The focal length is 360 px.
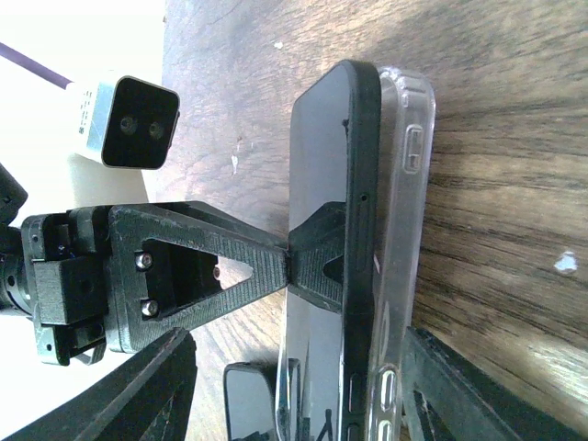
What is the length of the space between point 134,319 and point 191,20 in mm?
344

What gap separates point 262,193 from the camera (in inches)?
8.36

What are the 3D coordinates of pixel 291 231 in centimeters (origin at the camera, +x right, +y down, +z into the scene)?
(0.0, 0.5, 15.0)

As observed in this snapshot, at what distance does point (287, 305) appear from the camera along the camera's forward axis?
0.511ft

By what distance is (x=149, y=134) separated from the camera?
17.7 centimetres

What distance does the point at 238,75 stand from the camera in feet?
0.823

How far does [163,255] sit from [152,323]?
0.030 m

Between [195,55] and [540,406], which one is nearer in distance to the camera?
[540,406]

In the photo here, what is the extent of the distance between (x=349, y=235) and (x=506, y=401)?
45 mm

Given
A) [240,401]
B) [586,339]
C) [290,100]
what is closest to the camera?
[586,339]

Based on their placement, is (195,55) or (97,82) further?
(195,55)

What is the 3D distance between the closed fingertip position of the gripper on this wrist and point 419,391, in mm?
31

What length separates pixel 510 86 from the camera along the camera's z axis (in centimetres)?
8.6

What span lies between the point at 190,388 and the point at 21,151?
1.928ft

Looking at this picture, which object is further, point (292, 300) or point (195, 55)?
point (195, 55)

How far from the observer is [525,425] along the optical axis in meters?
0.052

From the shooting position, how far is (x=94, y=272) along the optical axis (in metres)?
0.155

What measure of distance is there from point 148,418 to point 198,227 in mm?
88

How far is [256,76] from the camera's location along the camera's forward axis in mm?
223

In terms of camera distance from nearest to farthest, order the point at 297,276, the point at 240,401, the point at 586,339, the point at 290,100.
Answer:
the point at 586,339, the point at 297,276, the point at 290,100, the point at 240,401

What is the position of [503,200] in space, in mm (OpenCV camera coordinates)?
(52, -5, 87)

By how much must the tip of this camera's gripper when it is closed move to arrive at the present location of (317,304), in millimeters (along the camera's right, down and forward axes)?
(7, -6, 26)

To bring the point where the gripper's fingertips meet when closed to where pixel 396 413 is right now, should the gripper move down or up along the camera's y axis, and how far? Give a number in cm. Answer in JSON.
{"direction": "down", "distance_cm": 2.0}

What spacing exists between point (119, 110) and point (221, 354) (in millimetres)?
195

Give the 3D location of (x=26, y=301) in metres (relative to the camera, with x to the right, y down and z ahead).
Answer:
(-0.139, 0.043, 0.186)

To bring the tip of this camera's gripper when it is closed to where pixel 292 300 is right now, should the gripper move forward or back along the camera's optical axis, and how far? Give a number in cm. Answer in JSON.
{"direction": "forward", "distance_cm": 5.3}

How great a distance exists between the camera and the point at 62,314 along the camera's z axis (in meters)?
0.143
